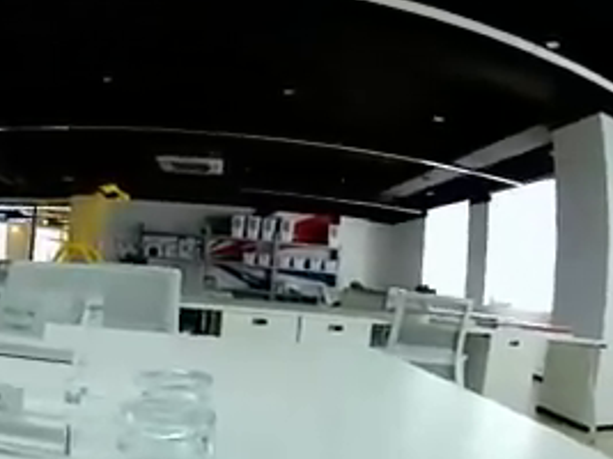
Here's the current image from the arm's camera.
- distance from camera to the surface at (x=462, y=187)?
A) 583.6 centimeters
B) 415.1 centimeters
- A
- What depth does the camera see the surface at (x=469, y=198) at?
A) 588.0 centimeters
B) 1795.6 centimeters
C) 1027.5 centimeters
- A
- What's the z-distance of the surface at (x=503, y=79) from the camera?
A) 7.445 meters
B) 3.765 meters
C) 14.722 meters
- B
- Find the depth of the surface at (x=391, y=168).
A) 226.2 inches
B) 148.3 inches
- A
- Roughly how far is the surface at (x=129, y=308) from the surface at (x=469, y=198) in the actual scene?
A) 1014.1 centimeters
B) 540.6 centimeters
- B
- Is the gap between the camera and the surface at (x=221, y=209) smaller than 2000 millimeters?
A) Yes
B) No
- B
